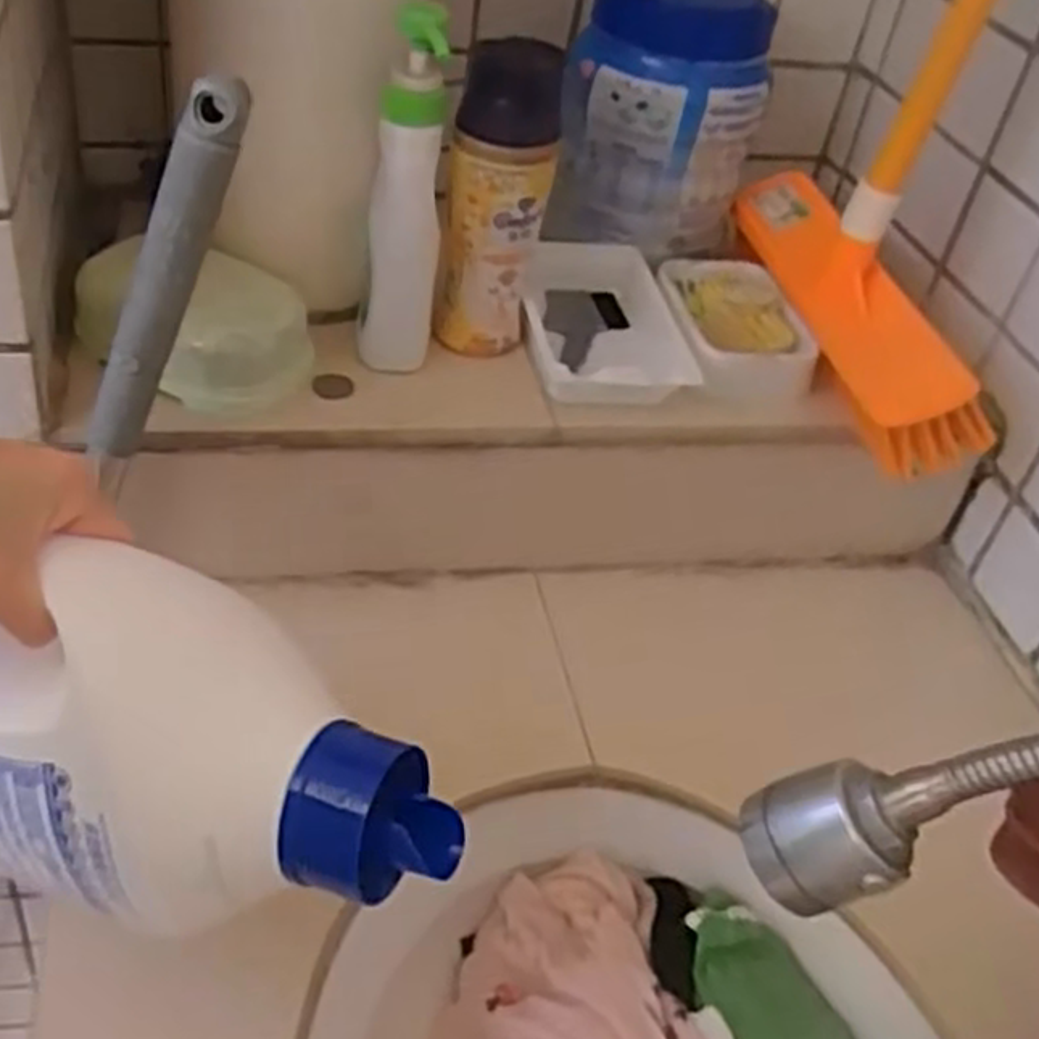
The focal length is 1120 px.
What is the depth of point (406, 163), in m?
0.639
